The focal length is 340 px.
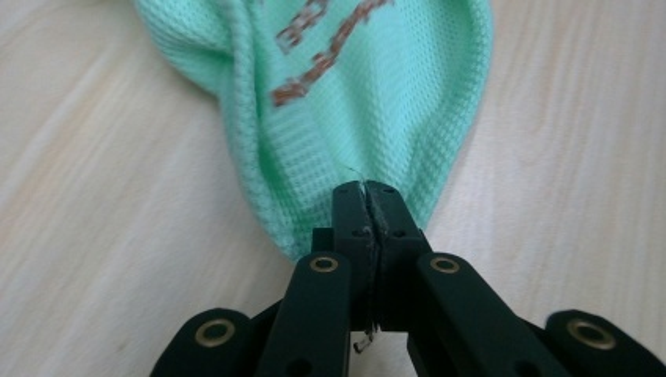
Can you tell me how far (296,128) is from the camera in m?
0.099

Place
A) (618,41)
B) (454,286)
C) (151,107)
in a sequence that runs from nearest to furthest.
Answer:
(454,286), (151,107), (618,41)

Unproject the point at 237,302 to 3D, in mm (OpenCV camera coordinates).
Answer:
(-29, 35, 104)

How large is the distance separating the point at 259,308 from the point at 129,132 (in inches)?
2.91

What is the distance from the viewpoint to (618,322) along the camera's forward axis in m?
0.115

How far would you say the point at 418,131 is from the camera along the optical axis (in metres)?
0.113

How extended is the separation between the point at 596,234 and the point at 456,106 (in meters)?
0.071

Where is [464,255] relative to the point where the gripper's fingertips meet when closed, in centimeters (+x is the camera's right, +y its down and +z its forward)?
(3.5, 1.6, 0.3)

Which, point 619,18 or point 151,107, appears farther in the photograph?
point 619,18

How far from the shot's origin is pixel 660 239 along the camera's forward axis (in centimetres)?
12.5

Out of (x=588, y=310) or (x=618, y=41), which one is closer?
(x=588, y=310)

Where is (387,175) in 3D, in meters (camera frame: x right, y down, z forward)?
(0.017, -0.004, 0.102)

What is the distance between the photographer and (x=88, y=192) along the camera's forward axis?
0.355 feet

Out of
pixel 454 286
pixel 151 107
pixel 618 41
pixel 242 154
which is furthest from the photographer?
pixel 618 41

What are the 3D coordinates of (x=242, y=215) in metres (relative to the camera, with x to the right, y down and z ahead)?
(-0.028, 0.009, 0.106)

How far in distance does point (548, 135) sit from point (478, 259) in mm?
60

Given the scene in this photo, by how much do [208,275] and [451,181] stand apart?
8.6 centimetres

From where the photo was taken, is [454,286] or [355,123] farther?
[355,123]

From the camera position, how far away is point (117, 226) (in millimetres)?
106

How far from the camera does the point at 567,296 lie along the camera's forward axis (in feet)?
0.379

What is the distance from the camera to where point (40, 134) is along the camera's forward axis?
11.2 centimetres

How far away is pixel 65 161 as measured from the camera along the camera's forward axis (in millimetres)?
110

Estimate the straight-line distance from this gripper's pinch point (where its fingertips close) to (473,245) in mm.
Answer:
41

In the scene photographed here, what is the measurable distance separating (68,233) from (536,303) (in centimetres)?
15.3

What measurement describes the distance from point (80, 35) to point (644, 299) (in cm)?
22.3

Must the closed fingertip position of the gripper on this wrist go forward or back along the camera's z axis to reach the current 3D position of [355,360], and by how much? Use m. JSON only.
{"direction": "back", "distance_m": 0.023}

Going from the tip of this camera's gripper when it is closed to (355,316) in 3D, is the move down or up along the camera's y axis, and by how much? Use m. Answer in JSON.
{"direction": "down", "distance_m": 0.022}
